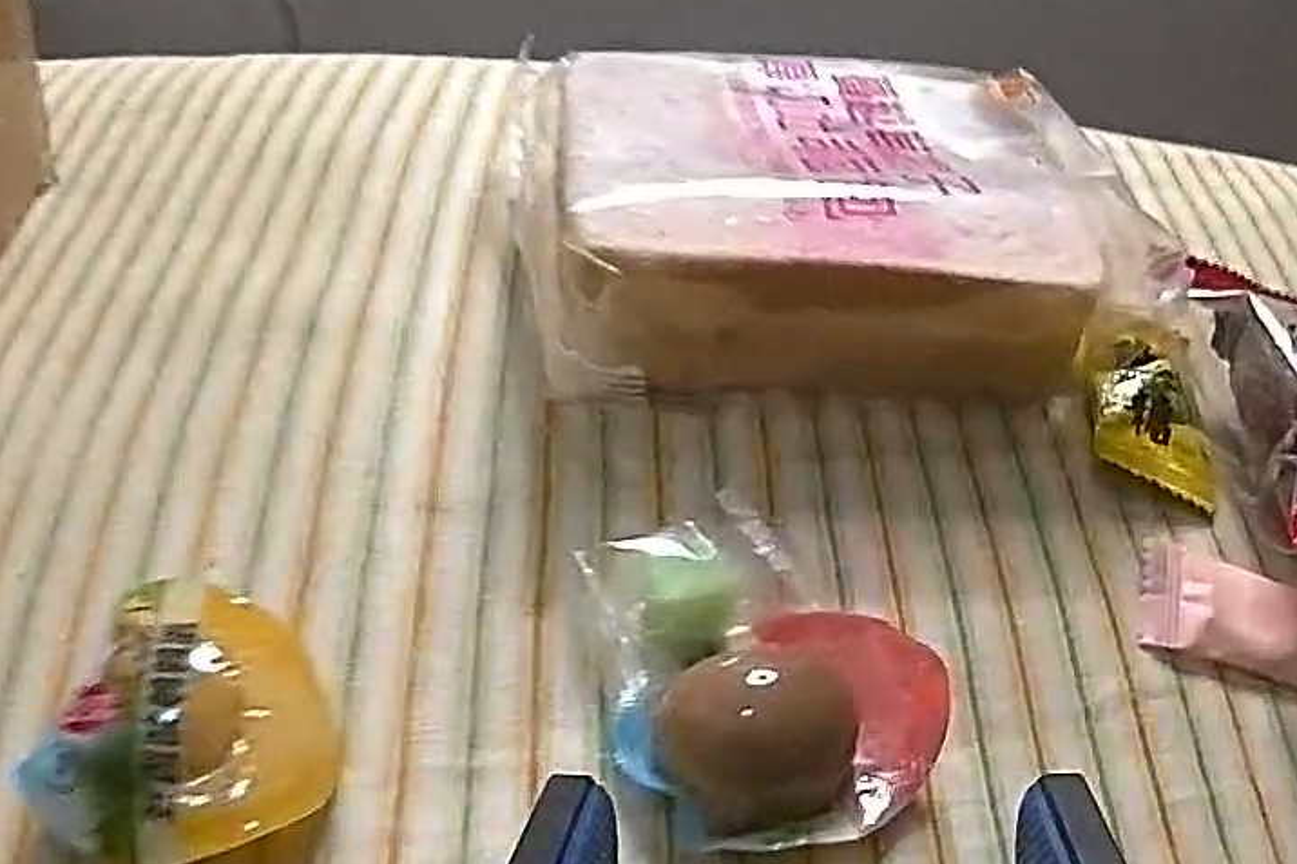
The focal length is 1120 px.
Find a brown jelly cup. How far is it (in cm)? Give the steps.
Position in the image: (756, 739)
Edges: (662, 766), (856, 706)
Apparent span = √((856 − 662)² + (766 − 706)²) = 203 px
Real span ≈ 2.8 cm
Depth = focal length × real span / apparent span = 1120 × 2.8 / 203 = 15.4 cm
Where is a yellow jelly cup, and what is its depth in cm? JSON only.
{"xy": [183, 747], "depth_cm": 12.3}
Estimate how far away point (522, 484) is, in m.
0.179
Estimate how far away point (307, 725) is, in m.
0.129
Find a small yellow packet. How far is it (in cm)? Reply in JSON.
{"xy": [1147, 401], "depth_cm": 21.4}
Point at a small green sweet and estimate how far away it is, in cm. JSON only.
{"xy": [680, 589], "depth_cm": 15.8}
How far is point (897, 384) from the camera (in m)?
0.204
